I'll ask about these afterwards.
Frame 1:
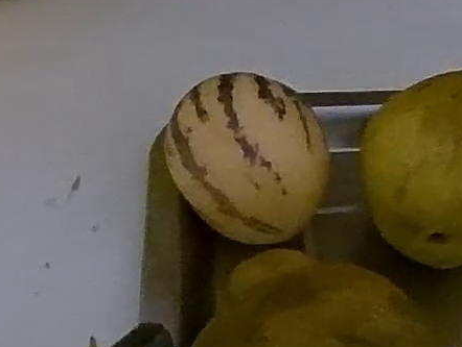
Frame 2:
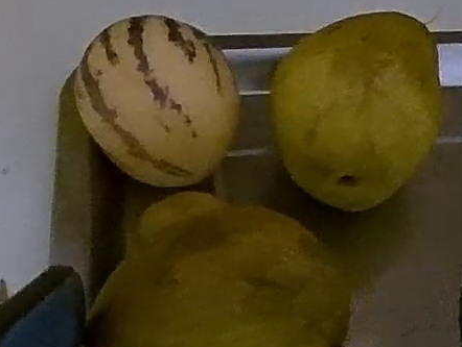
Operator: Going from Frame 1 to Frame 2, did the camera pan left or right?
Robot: right
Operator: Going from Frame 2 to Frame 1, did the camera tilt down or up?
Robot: up
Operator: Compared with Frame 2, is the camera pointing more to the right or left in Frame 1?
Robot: left
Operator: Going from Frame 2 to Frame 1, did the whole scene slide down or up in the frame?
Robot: down
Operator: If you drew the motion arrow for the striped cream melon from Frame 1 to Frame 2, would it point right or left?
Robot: left
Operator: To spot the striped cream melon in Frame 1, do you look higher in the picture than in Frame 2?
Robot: no
